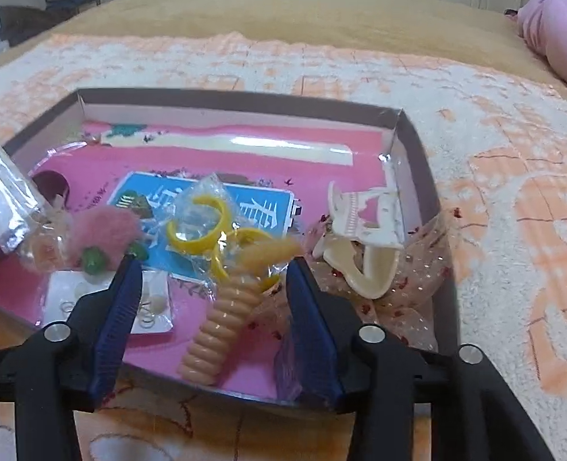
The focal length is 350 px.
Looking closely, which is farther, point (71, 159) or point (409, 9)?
point (409, 9)

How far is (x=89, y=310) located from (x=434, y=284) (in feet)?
0.44

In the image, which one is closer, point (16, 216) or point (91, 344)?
point (91, 344)

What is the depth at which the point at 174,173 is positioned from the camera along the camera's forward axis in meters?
0.24

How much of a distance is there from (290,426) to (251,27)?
63.9 cm

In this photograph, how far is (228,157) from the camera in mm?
263

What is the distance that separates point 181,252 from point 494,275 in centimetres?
18.7

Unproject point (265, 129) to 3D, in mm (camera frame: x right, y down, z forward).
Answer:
(-14, -83, 282)

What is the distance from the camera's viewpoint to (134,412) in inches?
5.10

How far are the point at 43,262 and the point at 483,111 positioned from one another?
439 millimetres

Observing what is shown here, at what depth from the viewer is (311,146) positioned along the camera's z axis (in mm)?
277

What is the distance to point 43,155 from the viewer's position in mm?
248

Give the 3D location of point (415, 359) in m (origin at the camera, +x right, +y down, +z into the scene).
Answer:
(0.033, 0.032, 0.078)

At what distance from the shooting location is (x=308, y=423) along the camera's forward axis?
134 mm

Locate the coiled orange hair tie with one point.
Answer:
(223,329)

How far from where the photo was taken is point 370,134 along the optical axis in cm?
27.2

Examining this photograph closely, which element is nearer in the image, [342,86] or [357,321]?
[357,321]

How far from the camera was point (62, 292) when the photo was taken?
15.0cm
